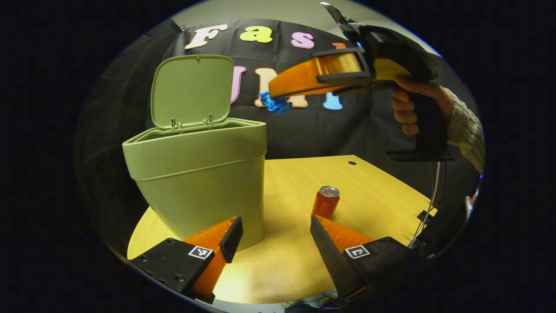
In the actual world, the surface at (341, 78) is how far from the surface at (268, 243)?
~366 mm

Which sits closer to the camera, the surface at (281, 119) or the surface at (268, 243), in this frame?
the surface at (268, 243)

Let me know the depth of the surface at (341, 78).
~102 mm

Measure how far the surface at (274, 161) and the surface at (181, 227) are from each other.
~627 mm

